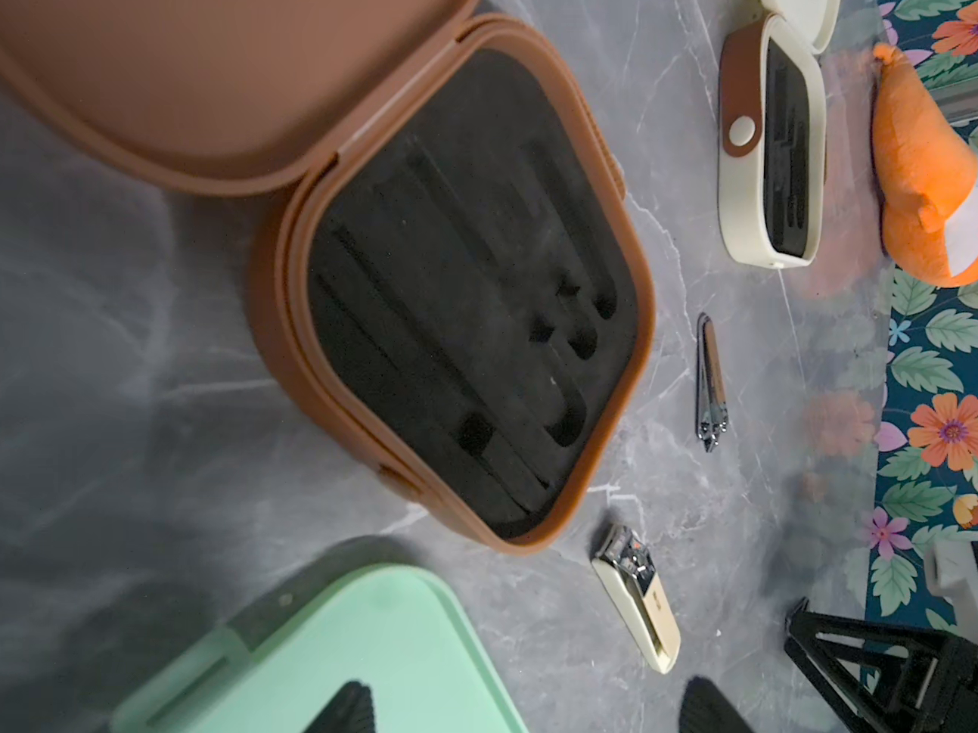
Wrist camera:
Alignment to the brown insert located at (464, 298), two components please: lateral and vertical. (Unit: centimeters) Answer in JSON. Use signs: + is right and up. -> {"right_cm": -1.8, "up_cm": 5.6}
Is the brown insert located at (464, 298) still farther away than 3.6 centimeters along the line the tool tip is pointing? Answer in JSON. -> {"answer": true}
